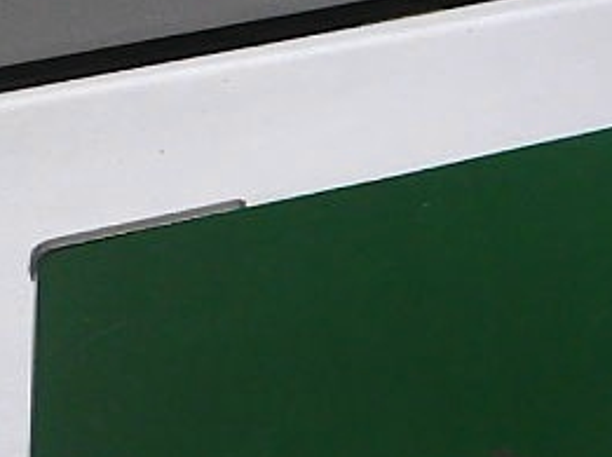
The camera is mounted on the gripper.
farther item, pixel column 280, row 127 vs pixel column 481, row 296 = pixel column 280, row 127
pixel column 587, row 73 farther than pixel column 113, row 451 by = 0.180m
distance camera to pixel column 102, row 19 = 0.600m
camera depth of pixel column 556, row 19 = 0.583m
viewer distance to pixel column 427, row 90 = 0.566m
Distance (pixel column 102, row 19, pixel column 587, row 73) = 0.240m
